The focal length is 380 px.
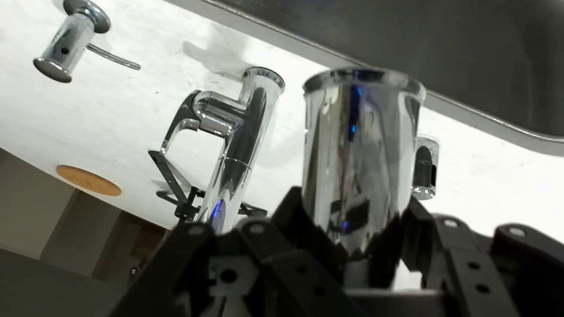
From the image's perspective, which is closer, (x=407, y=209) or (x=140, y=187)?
(x=407, y=209)

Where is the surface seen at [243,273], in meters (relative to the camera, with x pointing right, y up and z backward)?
(-0.012, -0.035, -0.116)

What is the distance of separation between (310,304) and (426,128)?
0.417 metres

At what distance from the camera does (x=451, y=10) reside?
47.1 cm

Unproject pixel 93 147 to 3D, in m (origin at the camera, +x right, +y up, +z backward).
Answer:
(-0.430, 0.026, -0.863)

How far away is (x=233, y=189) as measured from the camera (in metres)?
0.377

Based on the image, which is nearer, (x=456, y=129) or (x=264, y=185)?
(x=456, y=129)

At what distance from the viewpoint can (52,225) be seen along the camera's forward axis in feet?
13.817

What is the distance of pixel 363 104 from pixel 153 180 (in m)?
0.932

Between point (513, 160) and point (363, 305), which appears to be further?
point (513, 160)

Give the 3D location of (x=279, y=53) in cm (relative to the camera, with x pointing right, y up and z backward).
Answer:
(-0.3, 11.1, -40.6)

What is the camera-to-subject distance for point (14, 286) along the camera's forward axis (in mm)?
5575

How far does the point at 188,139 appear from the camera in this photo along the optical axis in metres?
0.674

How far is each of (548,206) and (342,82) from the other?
559 millimetres

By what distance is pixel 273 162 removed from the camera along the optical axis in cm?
67.4

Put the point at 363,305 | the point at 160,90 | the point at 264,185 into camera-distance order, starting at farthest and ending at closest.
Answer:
the point at 264,185, the point at 160,90, the point at 363,305

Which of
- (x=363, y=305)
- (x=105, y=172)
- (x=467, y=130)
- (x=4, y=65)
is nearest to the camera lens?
(x=363, y=305)

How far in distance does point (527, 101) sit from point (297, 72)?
0.900 feet

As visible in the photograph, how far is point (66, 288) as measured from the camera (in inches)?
226.29

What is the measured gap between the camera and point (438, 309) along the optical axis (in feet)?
0.301

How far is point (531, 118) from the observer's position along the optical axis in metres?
0.453

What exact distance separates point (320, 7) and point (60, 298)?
21.907 feet

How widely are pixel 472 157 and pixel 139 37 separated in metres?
0.431
